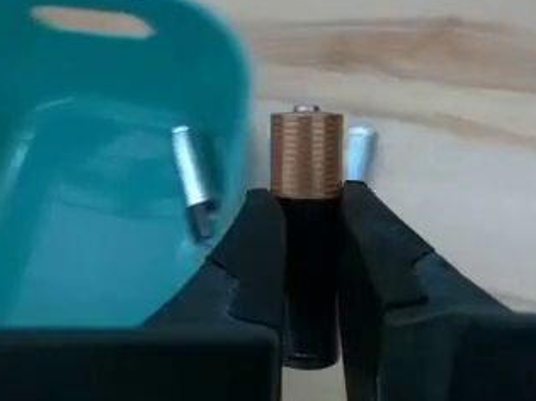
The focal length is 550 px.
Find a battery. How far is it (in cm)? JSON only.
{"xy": [305, 158], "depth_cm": 9.8}
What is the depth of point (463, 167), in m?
0.209
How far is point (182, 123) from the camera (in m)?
0.237
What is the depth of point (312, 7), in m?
0.248
